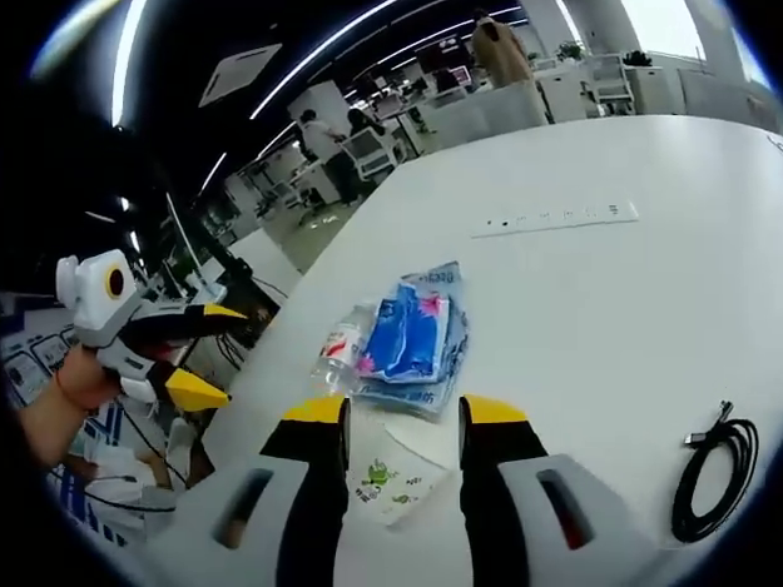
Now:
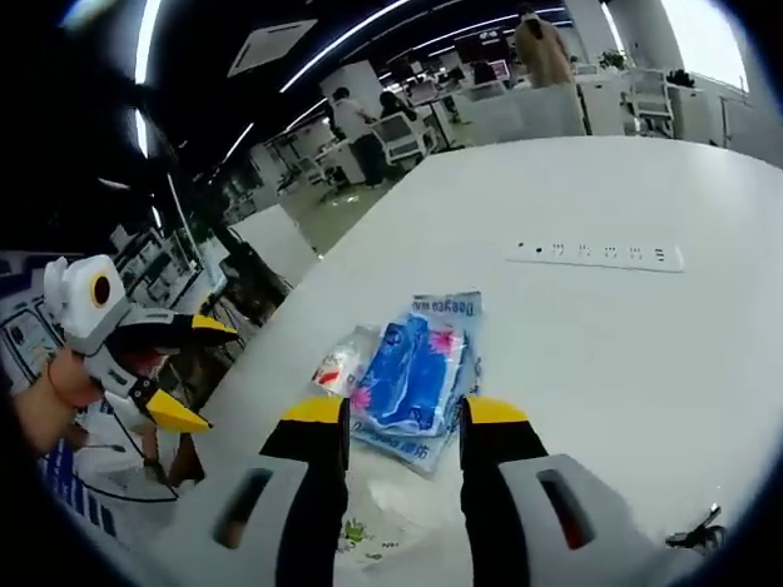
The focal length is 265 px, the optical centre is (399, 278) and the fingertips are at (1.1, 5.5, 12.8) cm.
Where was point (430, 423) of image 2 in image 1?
[430, 371]
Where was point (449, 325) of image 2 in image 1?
[434, 291]
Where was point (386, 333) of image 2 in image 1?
[380, 309]
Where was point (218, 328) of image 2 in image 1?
[231, 315]
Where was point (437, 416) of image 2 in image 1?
[435, 367]
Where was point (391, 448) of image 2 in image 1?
[400, 399]
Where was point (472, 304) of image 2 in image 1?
[452, 273]
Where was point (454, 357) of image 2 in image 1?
[442, 316]
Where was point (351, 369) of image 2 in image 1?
[354, 340]
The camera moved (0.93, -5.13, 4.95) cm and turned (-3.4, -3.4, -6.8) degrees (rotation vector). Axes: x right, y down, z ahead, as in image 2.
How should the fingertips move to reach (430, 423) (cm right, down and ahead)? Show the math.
Same point in image 1: (430, 371)
Lens distortion: too large to triangulate
Depth by eye: about 22.5 cm
Right of the camera: about 3.0 cm
Down from the camera: about 14.0 cm
Offset = (right, down, depth) - fingertips = (3.0, 14.0, 22.5) - (1.1, 5.5, 12.8) = (1.9, 8.5, 9.7) cm
Would closing now pinch that exact spot? no
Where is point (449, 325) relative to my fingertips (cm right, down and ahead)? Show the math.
Same point in image 1: (434, 291)
Lens distortion: small
With the camera's turn undone = (434, 291) rotated by (3.4, 3.4, 6.8) degrees = (449, 280)
Disparity in y = 280 - 325 = -45 px
Pixels from centre = 280 - 278 = 2 px
Depth = (focal length * move down - pixels from centre * move ahead) / disparity = (265 * (-5.13) - 2 * 4.95) / (-45) = (-1359.45 - 9.9) / (-45) = -1369.35 / (-45) = 30.4 cm
Right of the camera: about 5.9 cm
Down from the camera: about 5.5 cm
Offset = (right, down, depth) - fingertips = (5.9, 5.5, 30.4) - (1.1, 5.5, 12.8) = (4.8, 0.0, 17.6) cm
Would closing now pinch that exact spot? no
